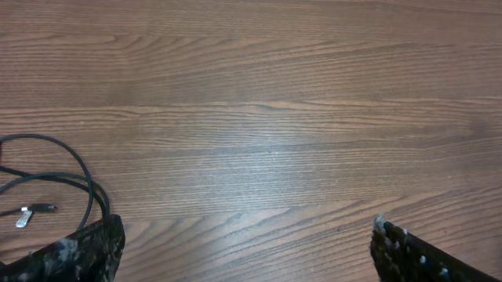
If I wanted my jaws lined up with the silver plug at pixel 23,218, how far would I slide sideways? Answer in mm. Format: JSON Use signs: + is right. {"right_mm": -265}
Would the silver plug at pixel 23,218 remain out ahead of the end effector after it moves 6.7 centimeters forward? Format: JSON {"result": true}
